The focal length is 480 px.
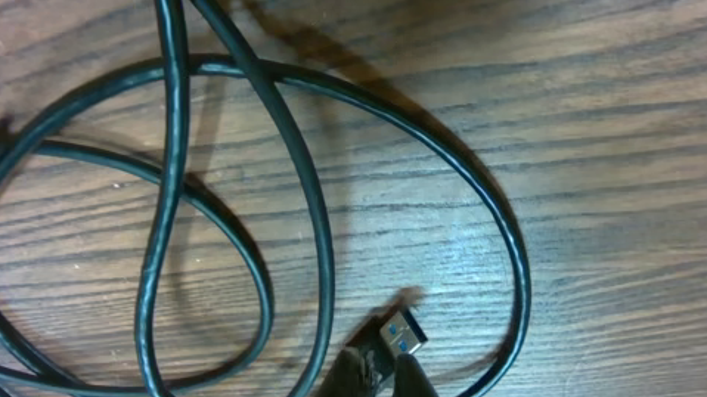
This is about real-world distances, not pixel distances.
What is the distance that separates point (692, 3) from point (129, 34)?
0.125 m

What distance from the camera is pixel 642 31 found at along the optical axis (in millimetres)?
99

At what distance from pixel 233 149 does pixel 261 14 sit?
36 mm

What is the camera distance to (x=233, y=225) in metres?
0.142

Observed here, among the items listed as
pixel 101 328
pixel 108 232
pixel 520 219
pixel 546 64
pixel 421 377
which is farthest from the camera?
pixel 101 328

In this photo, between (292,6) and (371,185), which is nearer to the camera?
(292,6)

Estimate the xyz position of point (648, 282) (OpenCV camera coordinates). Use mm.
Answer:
(87, 25, 134)

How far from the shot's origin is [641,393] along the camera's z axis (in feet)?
0.522

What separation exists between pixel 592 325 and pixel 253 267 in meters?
0.107

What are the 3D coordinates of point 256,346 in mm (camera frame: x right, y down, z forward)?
(-32, 50, 164)

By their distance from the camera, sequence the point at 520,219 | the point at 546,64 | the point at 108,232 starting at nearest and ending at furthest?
the point at 546,64 < the point at 520,219 < the point at 108,232

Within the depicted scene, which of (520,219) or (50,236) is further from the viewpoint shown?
(50,236)

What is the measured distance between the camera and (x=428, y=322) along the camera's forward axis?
15.3 cm

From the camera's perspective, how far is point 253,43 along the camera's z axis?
112 millimetres

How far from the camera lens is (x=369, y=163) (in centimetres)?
12.5

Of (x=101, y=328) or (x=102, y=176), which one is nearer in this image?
(x=102, y=176)

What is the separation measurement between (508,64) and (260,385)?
143 millimetres

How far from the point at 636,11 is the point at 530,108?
0.029m

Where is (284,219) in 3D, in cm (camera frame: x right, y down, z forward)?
(-1.9, 0.6, 13.9)

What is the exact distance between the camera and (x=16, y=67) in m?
0.124

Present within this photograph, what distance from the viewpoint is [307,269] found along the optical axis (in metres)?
0.147

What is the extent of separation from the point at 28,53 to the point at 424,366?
146mm

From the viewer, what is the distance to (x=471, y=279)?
14.1cm
